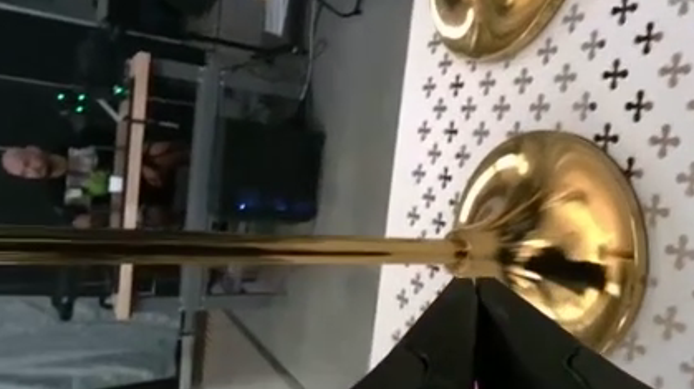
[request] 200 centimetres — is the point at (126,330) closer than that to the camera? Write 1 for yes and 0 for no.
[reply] 0
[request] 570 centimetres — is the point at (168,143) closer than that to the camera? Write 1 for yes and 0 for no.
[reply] 1
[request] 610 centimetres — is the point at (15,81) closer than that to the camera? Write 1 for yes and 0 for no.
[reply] 1
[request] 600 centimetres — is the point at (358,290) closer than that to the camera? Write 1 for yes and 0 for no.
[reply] 1
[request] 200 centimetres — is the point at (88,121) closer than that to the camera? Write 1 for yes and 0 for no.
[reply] 0
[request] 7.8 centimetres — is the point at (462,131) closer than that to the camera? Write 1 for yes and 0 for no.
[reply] 0
